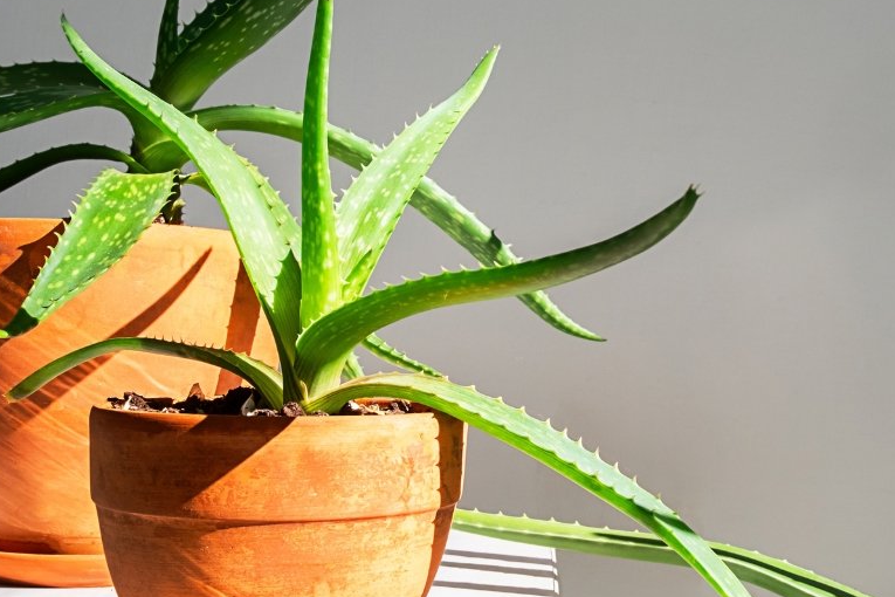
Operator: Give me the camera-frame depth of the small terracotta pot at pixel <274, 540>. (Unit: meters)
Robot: 0.516 meters
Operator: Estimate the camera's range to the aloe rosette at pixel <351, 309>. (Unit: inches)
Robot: 20.1 inches
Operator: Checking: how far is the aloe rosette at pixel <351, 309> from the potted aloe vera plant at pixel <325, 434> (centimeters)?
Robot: 4.2 centimeters
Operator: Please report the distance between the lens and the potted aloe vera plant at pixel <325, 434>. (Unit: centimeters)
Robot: 51.6 centimeters
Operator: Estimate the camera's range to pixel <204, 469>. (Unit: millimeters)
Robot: 509 millimeters
